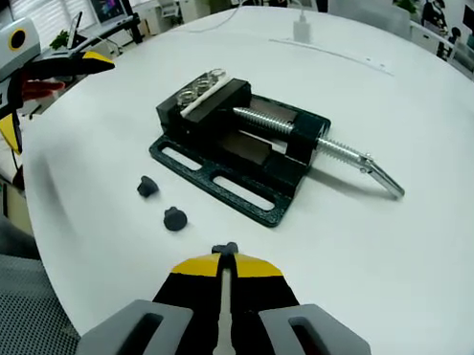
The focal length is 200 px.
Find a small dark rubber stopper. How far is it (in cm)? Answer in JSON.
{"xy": [176, 220], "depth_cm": 14.5}
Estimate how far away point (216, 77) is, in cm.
19.5
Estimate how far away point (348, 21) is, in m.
0.597
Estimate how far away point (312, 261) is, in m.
0.119
